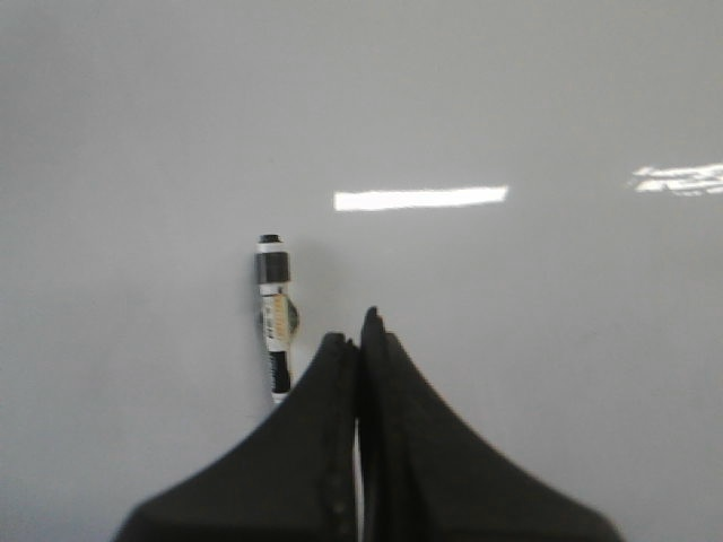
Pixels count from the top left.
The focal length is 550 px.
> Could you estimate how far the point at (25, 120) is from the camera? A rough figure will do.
41 cm
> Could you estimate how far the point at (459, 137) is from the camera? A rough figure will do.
43 cm
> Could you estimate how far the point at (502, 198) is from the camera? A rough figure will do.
43 cm
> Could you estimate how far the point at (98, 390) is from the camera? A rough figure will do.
41 cm
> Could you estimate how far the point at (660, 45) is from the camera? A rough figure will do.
44 cm
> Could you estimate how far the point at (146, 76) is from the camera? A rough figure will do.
41 cm
